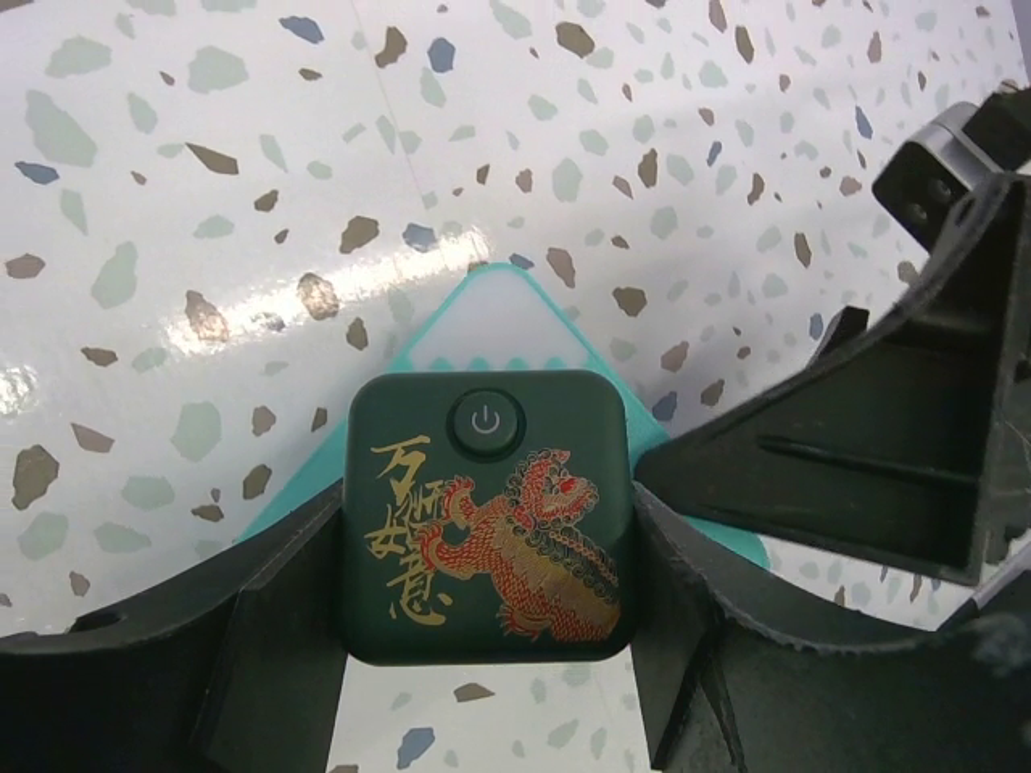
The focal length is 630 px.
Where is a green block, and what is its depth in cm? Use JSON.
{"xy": [484, 514], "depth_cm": 11.4}
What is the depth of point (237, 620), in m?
0.08
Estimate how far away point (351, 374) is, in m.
0.25
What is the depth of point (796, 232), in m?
0.36
